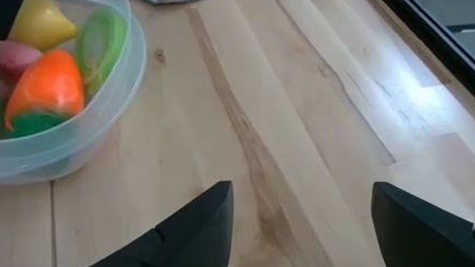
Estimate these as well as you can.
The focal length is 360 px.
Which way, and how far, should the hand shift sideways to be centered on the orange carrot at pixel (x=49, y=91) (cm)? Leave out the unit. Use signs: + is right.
-14.3
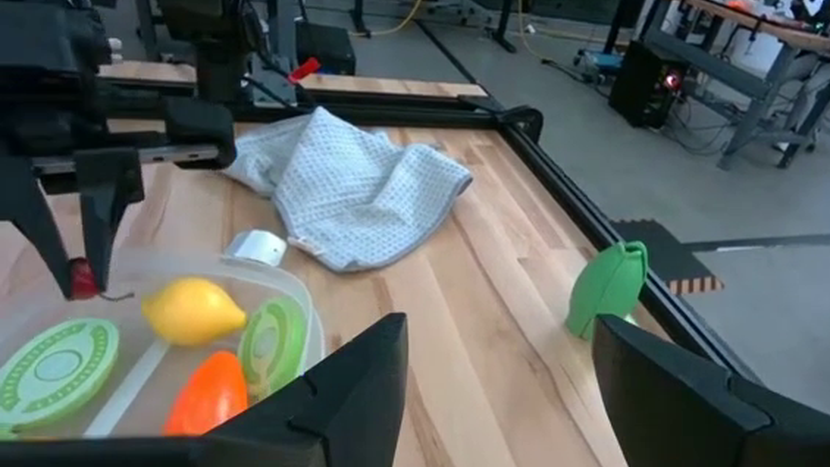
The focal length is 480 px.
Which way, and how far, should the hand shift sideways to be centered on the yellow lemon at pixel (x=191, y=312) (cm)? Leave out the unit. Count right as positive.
-18.3
